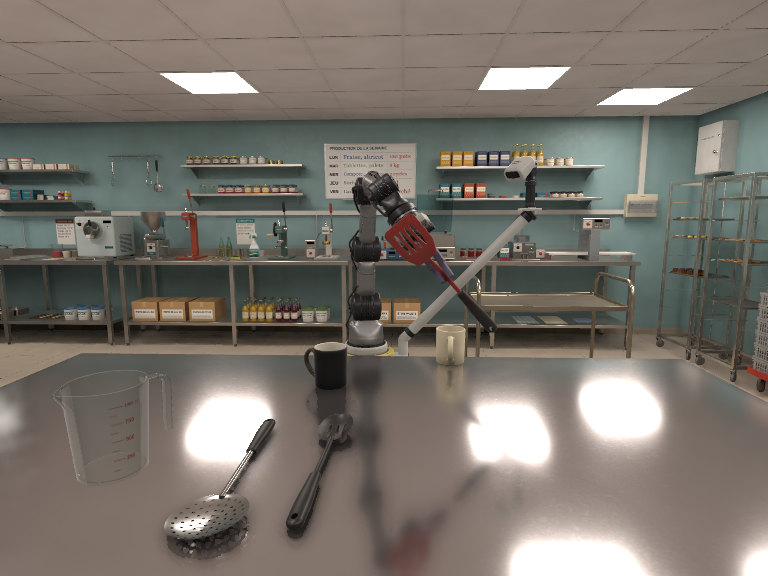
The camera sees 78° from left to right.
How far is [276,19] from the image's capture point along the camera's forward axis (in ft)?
8.28

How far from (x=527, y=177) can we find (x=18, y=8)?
270.9cm

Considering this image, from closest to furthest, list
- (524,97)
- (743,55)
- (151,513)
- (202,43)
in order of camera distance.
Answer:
(151,513) → (202,43) → (743,55) → (524,97)

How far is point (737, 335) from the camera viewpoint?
3.66 m

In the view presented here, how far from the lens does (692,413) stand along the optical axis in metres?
0.96

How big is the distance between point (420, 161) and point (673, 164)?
268.4cm

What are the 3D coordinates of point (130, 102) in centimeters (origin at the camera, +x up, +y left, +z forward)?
(170.3, 232.7, 431.8)

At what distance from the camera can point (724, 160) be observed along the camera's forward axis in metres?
4.38

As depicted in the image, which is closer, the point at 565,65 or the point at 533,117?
the point at 565,65

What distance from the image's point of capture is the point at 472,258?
4874mm

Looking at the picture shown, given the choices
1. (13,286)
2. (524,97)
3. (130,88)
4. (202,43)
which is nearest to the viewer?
(202,43)

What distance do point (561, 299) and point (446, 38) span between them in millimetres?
1769

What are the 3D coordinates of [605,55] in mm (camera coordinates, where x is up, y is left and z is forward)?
(1531, -1459, 3098)

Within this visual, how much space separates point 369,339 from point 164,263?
3884 millimetres

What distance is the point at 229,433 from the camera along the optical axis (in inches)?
34.56

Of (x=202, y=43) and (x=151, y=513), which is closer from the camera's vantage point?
(x=151, y=513)

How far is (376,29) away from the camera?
266.1cm

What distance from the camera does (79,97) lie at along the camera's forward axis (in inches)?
162.81

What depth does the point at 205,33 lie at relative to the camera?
2.71 meters

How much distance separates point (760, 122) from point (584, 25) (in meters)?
2.60

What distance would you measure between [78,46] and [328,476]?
334.8 centimetres

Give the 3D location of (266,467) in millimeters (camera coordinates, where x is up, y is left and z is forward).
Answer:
(-289, 189, 758)

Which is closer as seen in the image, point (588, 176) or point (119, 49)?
point (119, 49)
